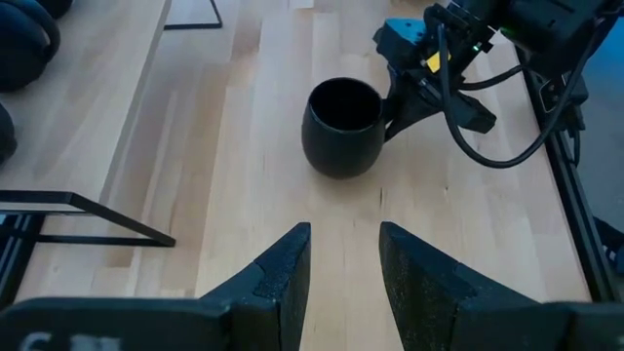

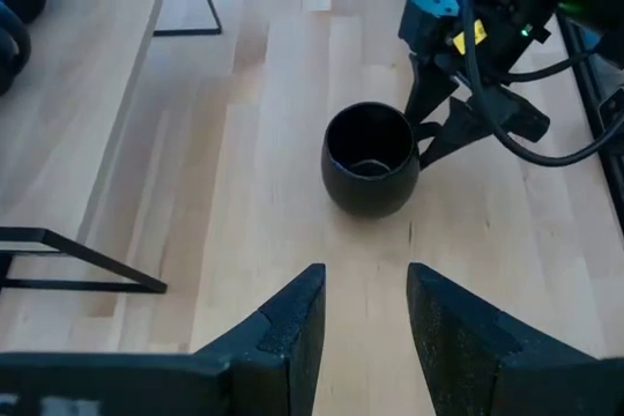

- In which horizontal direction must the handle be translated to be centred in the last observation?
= right
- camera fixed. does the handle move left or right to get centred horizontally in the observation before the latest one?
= right
